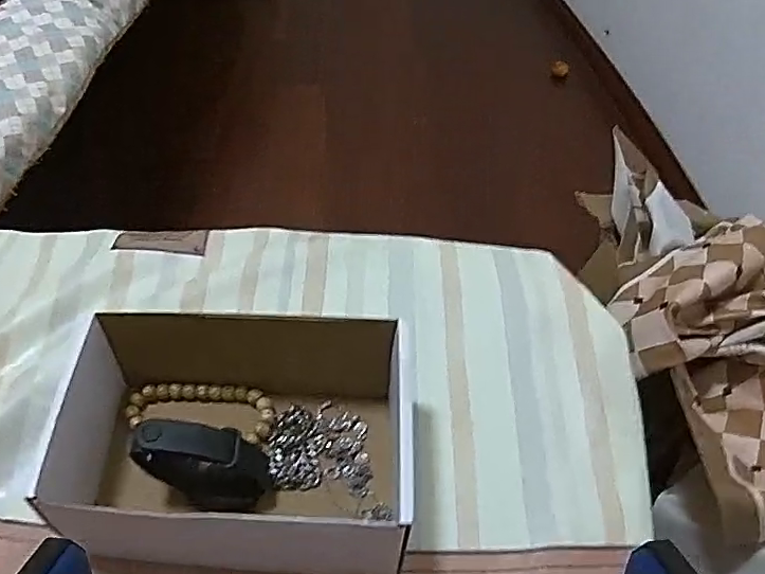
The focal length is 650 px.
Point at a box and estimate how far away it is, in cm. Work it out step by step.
Position in the image: (176, 350)
Edges: (219, 566), (227, 314)
Size in the image = sqrt((227 - 219)**2 + (566 - 314)**2) = 252 px
Actual size ~ 13.3 cm
Distance = focal length * actual size / size in the image = 650 * 13.3 / 252 = 34.3 cm
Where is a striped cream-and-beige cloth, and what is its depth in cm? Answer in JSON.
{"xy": [528, 441], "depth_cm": 37.6}
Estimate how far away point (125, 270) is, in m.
0.45
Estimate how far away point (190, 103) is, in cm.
147.1
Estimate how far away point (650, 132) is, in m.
1.32
